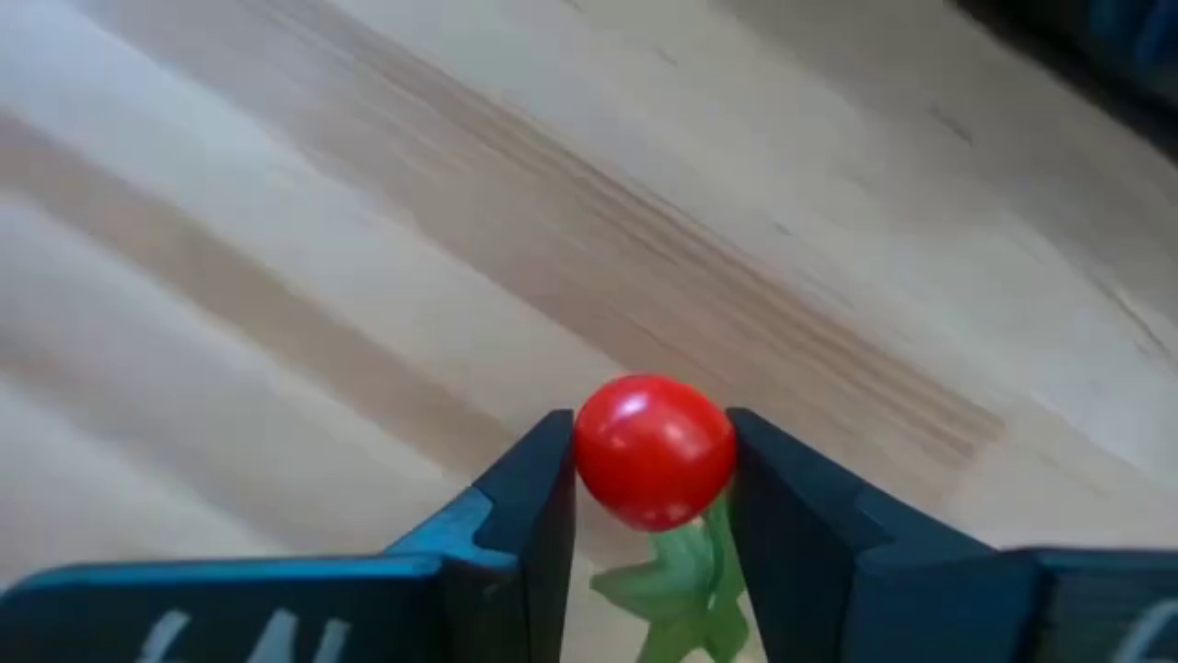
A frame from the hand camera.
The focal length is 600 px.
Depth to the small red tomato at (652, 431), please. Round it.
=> 9cm
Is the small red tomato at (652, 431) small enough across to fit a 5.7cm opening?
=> yes
